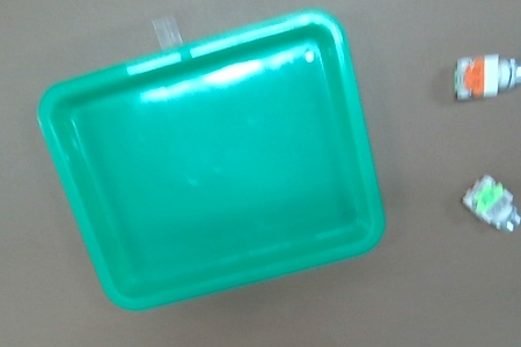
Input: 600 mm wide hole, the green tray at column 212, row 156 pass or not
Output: yes
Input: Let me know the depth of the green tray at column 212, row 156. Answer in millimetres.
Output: 505
